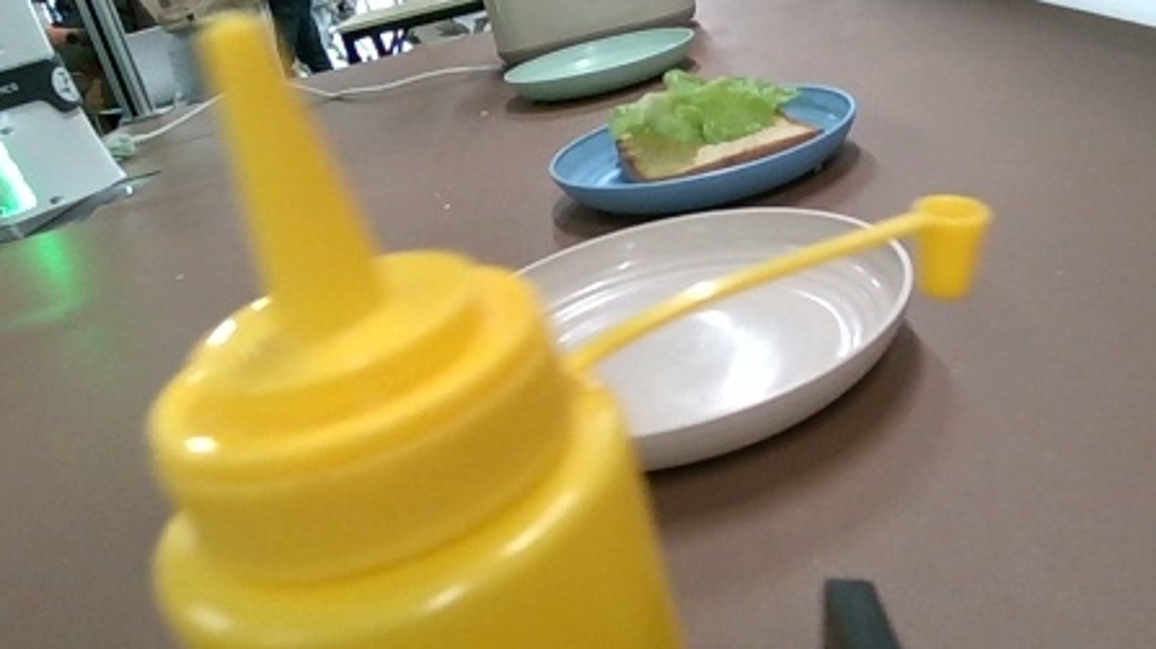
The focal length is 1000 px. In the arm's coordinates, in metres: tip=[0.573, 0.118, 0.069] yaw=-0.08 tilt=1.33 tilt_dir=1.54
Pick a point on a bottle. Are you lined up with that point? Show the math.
Bottle: pixel (430, 588)
Going straight down, the gripper lands: below the picture
Offset right in the picture ≈ 0.002 m
Offset up in the picture ≈ -0.061 m (measured in the arm's xy plane; from this camera angle, the point appears above the landing spot)
Picture right, in the arm's axes = (cos(yaw), sin(yaw)) = (cos(-0.08), sin(-0.08)) = (0.997, -0.080)
Picture up, in the arm's axes = (-sin(yaw), cos(yaw)) = (0.080, 0.997)
Move = offset right × picture right + offset up × picture up = 0.002 × (0.997, -0.080) + (-0.061) × (0.080, 0.997) = (-0.003, -0.061) m
Target = tip + move = (0.573, 0.118) + (-0.003, -0.061) = (0.570, 0.057) m
Length of the move = √((-0.003)² + (-0.061)²) = 0.061 m
Lined up (within 0.02 m)? 0.061 ≥ 0.02, so no
